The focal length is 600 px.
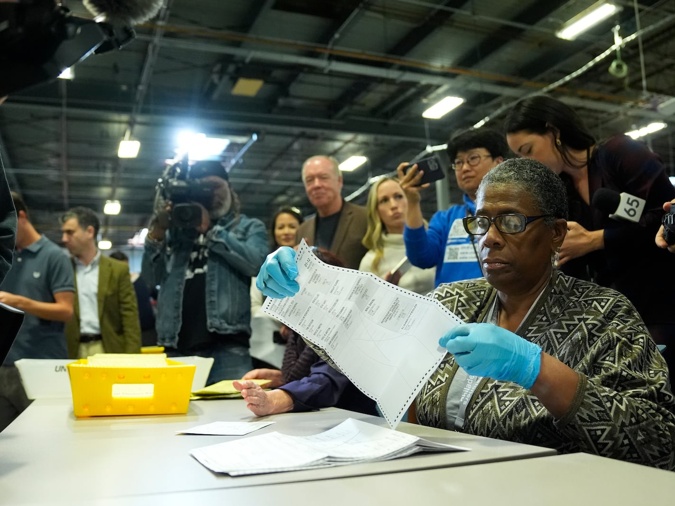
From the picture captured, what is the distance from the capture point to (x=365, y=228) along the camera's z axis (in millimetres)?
2828

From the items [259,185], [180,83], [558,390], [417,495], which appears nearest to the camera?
[417,495]

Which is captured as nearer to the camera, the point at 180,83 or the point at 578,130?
the point at 578,130

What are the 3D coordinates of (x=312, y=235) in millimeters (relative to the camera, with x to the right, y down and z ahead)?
(-123, -86, 2905)

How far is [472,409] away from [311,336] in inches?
13.5

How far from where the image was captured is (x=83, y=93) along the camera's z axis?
282 inches

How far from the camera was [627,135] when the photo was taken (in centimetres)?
174

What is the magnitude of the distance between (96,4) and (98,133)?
29.2 ft

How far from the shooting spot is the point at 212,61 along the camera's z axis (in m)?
6.97

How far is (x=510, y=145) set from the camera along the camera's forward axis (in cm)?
185

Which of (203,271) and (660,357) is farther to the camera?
(203,271)

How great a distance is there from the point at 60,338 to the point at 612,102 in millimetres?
7593

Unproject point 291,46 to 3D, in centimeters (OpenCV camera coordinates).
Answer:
(-49, -218, 627)

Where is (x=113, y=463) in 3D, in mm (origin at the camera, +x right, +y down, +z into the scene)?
(-338, 317, 894)

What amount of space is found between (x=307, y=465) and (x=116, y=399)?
0.80 meters

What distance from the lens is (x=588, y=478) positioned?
742 mm

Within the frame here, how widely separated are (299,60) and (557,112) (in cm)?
507

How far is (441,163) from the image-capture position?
2.28 m

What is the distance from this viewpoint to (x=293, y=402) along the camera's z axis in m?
1.48

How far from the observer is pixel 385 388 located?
1043 millimetres

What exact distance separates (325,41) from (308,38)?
0.64 ft

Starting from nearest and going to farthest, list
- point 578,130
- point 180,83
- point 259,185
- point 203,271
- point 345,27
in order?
1. point 578,130
2. point 203,271
3. point 345,27
4. point 180,83
5. point 259,185

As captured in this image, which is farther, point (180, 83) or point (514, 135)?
point (180, 83)
